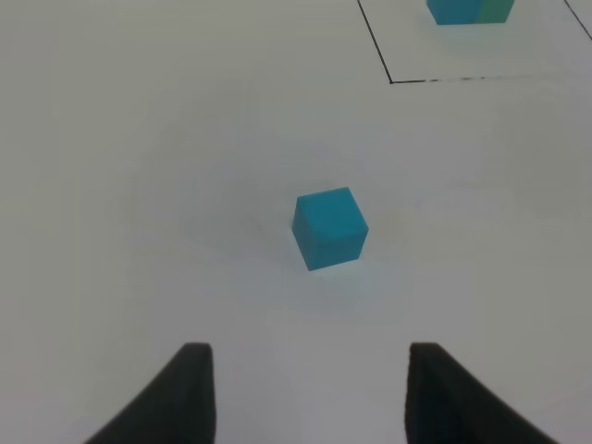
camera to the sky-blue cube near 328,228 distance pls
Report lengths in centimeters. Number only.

38

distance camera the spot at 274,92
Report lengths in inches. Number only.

20

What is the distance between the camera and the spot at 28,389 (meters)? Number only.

0.33

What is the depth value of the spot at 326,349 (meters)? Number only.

0.37

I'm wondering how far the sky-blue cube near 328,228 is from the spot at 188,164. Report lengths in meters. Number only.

0.14

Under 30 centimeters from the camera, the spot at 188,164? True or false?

False.

